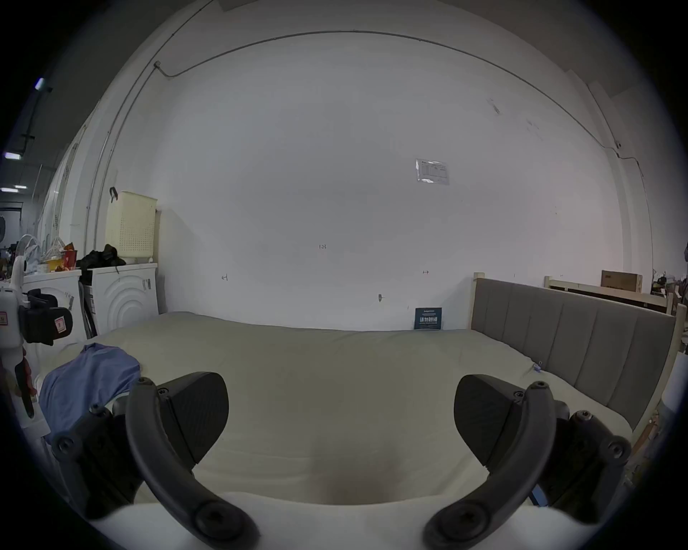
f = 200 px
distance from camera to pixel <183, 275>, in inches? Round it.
The depth is 46 inches.

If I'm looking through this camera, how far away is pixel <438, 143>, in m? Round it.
Estimated at 1.08 meters.

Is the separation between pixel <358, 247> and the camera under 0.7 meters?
no

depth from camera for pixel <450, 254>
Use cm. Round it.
About 114 centimeters.

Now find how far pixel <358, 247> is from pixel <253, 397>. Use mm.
Around 911 millimeters.

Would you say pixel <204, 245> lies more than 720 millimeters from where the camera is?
yes

